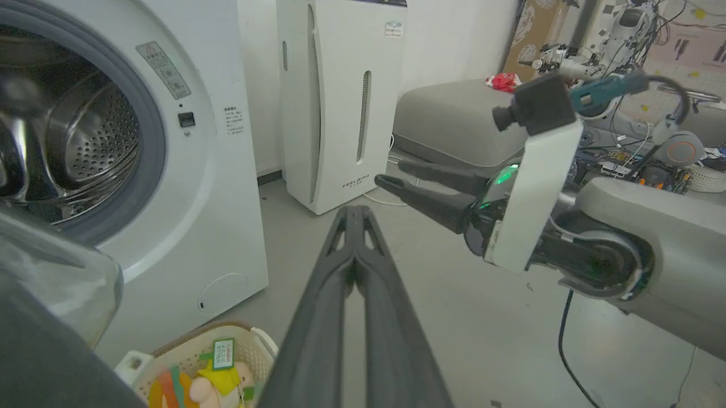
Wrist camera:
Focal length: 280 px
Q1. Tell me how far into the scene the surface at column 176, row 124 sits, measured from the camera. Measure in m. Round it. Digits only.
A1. 0.43

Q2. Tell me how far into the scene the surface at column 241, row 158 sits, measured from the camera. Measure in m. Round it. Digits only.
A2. 0.51

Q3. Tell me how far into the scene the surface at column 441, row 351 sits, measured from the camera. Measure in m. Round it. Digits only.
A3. 0.65

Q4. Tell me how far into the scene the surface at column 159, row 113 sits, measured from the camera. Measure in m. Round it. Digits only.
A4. 0.41

